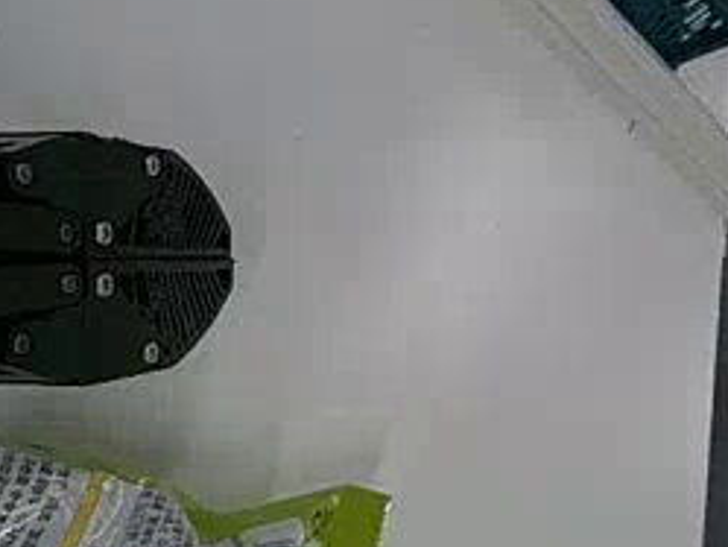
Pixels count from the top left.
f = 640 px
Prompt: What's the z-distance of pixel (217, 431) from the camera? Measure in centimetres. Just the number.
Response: 24.6

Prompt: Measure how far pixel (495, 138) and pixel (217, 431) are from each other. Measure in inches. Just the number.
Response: 8.5

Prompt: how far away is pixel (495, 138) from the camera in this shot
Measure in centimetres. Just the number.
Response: 35.3

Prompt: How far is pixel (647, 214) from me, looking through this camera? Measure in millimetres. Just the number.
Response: 434

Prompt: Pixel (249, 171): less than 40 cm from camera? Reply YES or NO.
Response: YES

